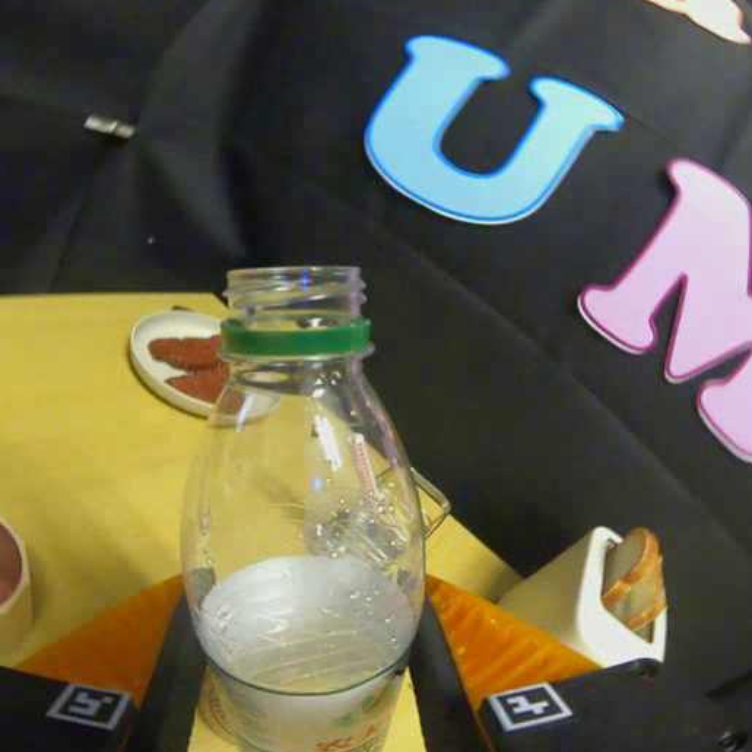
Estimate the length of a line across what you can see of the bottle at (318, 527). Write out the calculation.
Actual size: about 5.4 cm
Endpoints: (183, 527), (421, 527)
Size in pixels = 421 - 183 = 238 px
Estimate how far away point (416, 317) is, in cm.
64.0
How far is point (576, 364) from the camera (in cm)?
53.1
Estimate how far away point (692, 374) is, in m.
0.451
